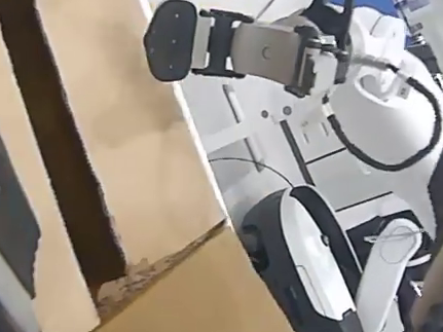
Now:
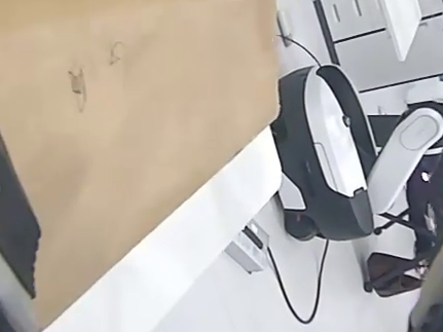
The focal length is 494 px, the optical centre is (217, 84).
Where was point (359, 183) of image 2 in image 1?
[347, 305]
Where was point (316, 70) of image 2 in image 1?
[289, 191]
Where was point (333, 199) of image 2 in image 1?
[322, 325]
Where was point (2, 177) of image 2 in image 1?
on the gripper
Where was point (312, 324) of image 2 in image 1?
out of view
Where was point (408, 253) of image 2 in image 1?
out of view
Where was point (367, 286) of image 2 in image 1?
out of view
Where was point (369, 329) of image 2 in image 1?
out of view
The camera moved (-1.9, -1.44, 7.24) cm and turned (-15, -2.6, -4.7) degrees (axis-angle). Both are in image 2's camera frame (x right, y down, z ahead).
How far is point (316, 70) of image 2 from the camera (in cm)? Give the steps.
In image 1: (289, 191)
Lens distortion: small
With the camera's turn undone = (289, 191) rotated by (15, 2.6, 4.7) degrees = (307, 67)
Shift in x = 307 - 316 = -9 px, too small to triangulate
Depth by eye ≈ 199.1 cm
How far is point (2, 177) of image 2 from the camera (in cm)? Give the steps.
In image 1: it moves with the camera, so can't triangulate
Depth by eye ≈ 10.3 cm
